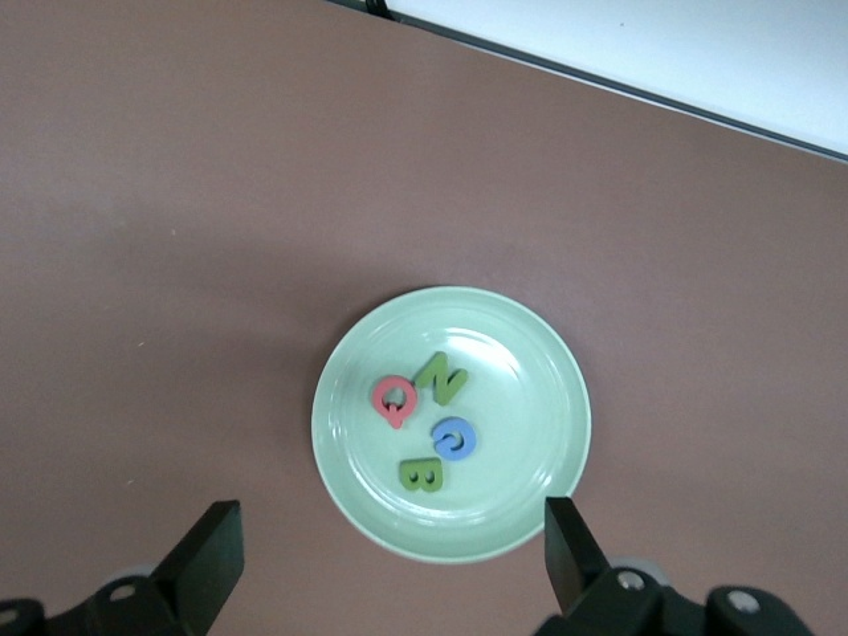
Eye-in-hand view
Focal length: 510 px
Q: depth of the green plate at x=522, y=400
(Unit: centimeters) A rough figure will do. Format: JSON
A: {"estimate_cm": 38}
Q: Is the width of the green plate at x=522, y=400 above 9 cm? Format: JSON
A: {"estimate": true}
